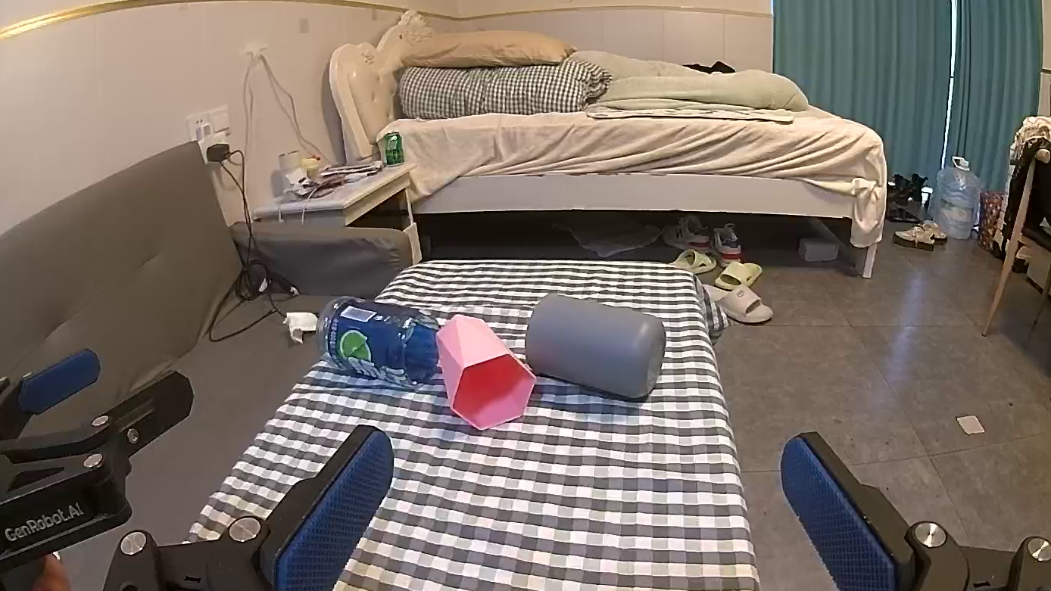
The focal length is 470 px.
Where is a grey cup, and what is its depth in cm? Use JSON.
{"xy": [598, 346], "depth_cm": 36.3}
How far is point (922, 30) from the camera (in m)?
2.391
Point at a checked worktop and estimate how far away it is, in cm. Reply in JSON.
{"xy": [515, 545], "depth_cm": 25.5}
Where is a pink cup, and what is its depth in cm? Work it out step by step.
Pixel: (484, 375)
Edge pixels: (447, 403), (506, 346)
Size in the image = √((506 − 447)² + (403 − 346)²) = 82 px
Physical size ≈ 6.2 cm
Depth = focal length × physical size ÷ size in the image = 470 × 6.2 ÷ 82 = 35.5 cm
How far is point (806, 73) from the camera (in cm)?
271.2
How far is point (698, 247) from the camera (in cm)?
185.0
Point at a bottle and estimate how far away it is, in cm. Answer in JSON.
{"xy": [378, 345], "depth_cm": 37.0}
